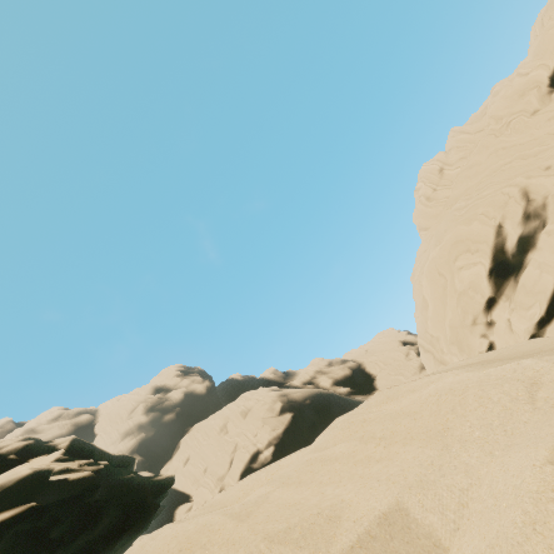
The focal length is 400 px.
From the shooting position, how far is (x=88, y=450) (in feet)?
55.5

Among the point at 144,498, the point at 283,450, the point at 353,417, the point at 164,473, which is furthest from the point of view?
the point at 164,473

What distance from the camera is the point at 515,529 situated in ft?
3.67

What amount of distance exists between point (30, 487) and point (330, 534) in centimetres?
1185

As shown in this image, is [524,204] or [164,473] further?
[164,473]

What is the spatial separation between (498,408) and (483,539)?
0.65m

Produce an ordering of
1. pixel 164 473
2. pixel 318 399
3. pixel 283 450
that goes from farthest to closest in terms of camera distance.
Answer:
pixel 318 399, pixel 164 473, pixel 283 450

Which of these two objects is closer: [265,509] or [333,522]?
[333,522]

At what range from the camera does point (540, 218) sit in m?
31.2

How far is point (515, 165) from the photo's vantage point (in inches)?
1449

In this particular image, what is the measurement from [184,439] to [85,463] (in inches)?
2355

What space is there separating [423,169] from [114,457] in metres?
47.6

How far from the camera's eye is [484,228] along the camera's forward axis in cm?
3263

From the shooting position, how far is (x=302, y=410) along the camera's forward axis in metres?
66.0

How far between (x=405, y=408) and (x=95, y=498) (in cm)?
1299

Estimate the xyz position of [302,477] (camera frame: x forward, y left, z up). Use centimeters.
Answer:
(232, -16, -123)

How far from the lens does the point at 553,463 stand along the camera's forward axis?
1251mm

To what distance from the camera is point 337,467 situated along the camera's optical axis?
7.08 ft

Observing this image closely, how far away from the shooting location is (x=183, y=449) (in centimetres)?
6727

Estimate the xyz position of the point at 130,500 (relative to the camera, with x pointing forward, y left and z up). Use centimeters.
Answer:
(1251, 472, -730)

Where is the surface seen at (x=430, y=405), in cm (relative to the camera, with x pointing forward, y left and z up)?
(208, -84, -71)

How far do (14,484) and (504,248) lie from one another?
3374cm
